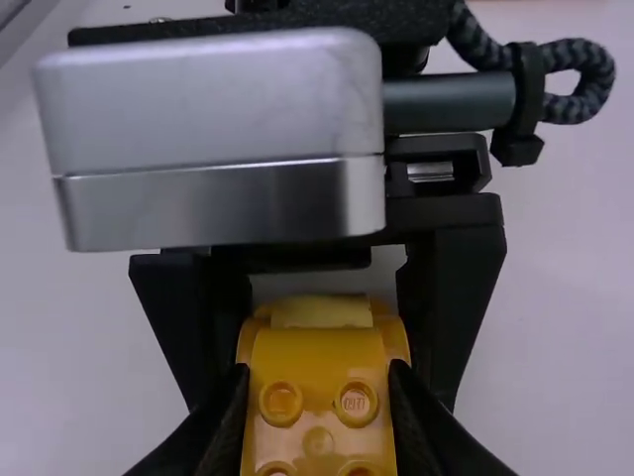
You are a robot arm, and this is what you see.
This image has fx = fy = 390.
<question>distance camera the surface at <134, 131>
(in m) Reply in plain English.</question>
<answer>Along the camera's viewing axis, the surface at <134, 131> is 0.055 m out.</answer>
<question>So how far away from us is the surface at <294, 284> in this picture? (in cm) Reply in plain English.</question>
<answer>The z-distance from the camera to the surface at <294, 284> is 17.5 cm.</answer>
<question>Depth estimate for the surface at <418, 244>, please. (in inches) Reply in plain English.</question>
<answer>Looking through the camera, the surface at <418, 244> is about 4.4 in away.</answer>
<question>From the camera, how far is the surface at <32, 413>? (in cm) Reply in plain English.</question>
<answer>The z-distance from the camera to the surface at <32, 413> is 14.6 cm.</answer>
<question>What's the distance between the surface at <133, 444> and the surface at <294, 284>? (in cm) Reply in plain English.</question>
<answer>Taking depth into account, the surface at <133, 444> and the surface at <294, 284> are 8.6 cm apart.</answer>
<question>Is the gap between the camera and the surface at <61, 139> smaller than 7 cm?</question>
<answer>Yes.</answer>
